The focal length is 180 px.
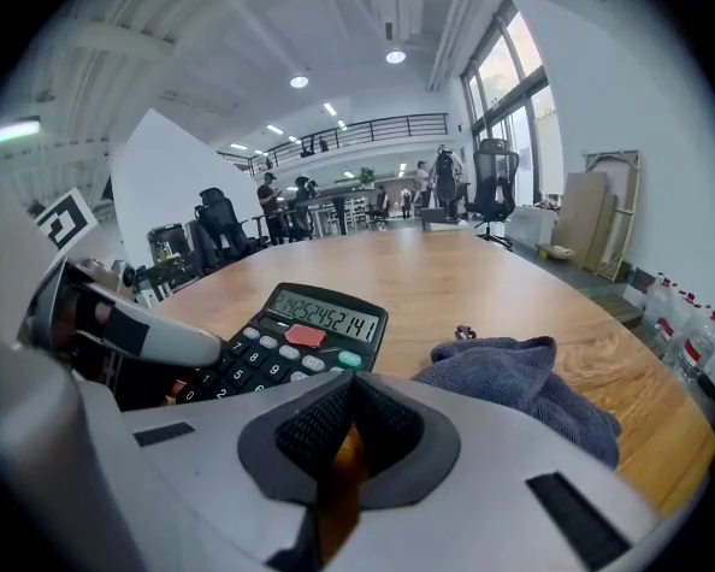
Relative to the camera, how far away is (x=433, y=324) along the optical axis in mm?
188

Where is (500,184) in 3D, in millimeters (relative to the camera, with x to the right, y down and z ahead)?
(1464, -1037, 1437)

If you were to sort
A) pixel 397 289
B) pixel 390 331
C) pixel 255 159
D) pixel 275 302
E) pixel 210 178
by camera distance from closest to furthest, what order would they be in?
pixel 275 302 → pixel 390 331 → pixel 397 289 → pixel 210 178 → pixel 255 159

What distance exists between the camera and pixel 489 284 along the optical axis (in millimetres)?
244

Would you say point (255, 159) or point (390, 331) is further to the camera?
point (255, 159)

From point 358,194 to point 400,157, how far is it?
5.417 metres

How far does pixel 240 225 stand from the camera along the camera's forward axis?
5.883 ft

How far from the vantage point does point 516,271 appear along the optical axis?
267 mm

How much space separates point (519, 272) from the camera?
260 mm

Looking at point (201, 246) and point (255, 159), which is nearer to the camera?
point (201, 246)

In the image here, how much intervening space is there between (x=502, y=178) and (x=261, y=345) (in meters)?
2.317

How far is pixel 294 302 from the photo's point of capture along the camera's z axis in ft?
0.500

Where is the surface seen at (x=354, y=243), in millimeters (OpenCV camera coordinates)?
(-11, -158, 669)

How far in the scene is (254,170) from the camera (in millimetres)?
5504

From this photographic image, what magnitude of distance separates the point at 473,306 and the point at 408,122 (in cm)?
711.1

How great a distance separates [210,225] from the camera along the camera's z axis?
1652mm

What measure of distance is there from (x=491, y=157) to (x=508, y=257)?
187.9 centimetres

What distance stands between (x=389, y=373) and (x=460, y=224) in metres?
0.741

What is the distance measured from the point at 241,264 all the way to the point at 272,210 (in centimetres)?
328.9

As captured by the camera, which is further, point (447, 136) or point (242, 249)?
point (447, 136)

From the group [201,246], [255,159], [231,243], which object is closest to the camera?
[231,243]

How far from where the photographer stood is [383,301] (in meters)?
0.250

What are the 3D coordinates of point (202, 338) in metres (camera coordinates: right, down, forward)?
(-0.100, 0.034, 0.094)
